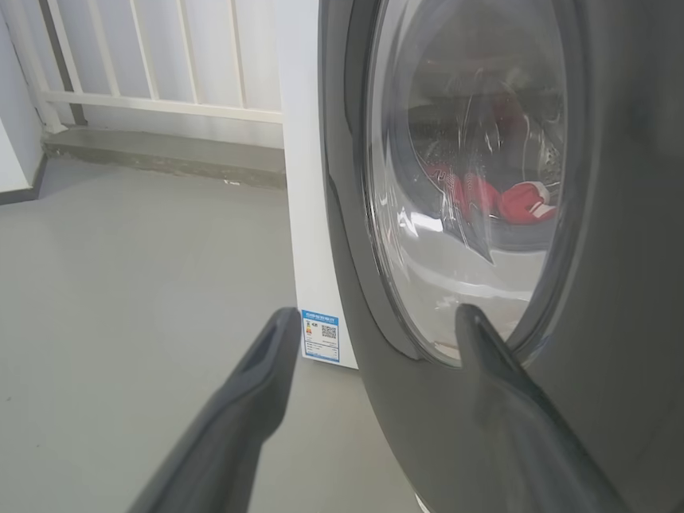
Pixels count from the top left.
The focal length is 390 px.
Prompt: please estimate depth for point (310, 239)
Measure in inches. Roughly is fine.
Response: approx. 23 in

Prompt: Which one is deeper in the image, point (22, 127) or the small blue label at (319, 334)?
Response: point (22, 127)

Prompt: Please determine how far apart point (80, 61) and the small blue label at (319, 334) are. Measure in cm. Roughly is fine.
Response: approx. 164 cm

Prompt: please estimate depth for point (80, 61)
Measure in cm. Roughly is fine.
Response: approx. 162 cm

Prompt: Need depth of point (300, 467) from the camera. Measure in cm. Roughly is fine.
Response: approx. 56 cm

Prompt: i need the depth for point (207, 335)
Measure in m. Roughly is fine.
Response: approx. 0.81 m

